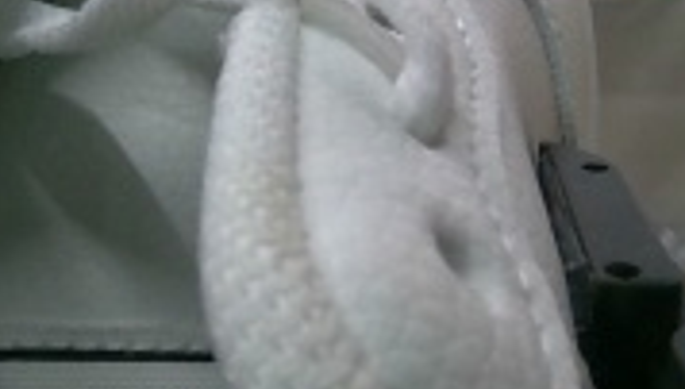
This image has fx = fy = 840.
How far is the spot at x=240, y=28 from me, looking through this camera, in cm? Looks like 8.5 cm.
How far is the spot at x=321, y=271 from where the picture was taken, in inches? Estimated at 2.5 in.
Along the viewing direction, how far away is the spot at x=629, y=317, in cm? 7.8 cm from the camera.
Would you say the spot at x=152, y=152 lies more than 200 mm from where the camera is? No.
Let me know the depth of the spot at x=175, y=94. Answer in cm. Close to 10.2 cm.
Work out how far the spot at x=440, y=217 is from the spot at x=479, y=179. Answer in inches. About 0.4 in.
